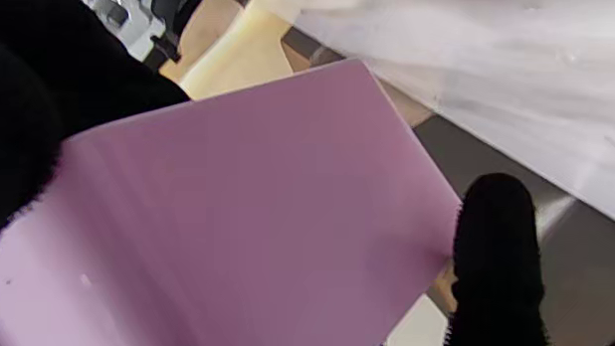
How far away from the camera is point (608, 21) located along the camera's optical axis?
0.660 ft

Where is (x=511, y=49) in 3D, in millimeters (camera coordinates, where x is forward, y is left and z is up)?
(296, -112, 68)

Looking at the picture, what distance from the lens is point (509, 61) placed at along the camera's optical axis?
1.044 ft

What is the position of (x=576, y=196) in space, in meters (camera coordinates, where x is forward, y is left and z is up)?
(0.533, -0.270, -0.024)

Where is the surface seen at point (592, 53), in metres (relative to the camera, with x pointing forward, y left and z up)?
(0.234, -0.124, 0.052)

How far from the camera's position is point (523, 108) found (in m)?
0.381

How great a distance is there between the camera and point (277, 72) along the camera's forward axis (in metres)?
0.898

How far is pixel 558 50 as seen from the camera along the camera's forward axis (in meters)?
0.255

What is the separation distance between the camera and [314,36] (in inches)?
32.18

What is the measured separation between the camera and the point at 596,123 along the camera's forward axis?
308mm

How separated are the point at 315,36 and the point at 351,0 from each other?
1.162 ft

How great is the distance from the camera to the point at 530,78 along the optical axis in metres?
0.315

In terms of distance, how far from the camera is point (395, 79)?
64.9 cm
